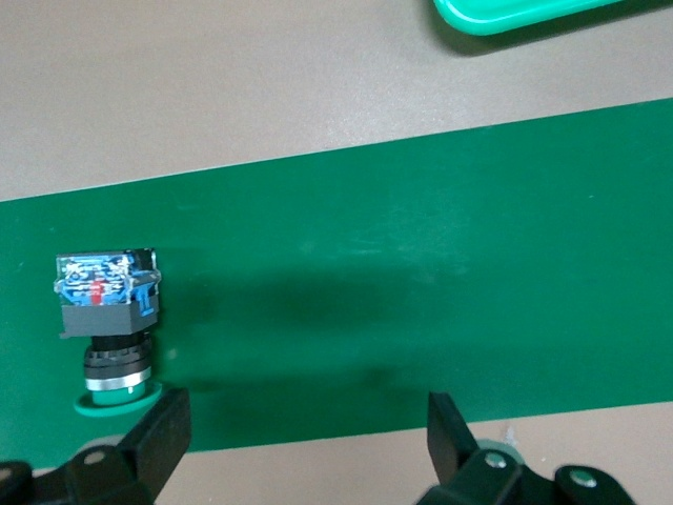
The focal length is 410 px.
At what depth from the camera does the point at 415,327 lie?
20.3 centimetres

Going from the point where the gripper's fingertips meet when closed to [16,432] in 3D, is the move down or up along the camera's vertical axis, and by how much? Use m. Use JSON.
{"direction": "down", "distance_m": 0.037}

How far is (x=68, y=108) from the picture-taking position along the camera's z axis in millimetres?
274

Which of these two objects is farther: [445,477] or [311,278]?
[311,278]

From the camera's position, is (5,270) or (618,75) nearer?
(5,270)

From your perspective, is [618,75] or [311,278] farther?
[618,75]

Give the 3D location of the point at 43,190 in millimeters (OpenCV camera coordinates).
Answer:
(-207, -44, 282)

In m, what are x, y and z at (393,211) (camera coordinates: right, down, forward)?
(0.026, -0.021, 0.198)

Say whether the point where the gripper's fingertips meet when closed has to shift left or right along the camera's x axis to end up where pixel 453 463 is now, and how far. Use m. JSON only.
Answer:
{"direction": "right", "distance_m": 0.043}

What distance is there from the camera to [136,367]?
199 millimetres

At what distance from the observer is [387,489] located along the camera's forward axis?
295 mm

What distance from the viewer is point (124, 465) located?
106 millimetres

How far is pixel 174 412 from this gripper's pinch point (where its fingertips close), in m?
0.053

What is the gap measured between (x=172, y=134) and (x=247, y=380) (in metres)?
0.172

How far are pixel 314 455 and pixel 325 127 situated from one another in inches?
9.10

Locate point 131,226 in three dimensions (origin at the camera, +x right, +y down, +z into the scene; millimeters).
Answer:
(-105, -14, 205)

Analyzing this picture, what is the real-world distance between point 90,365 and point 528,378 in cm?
21.5

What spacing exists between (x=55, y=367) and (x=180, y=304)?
0.255 ft

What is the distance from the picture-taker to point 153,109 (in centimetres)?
27.2

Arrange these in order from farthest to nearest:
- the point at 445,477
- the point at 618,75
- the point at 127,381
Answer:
1. the point at 618,75
2. the point at 127,381
3. the point at 445,477

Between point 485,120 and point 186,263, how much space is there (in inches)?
7.92

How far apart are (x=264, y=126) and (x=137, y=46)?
10.0 centimetres

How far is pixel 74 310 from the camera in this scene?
0.620 ft

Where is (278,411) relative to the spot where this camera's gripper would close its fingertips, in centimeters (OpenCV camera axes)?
(-2.1, 2.2, 4.6)

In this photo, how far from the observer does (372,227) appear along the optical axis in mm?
199

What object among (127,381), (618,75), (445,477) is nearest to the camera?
(445,477)

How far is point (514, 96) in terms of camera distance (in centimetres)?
25.7
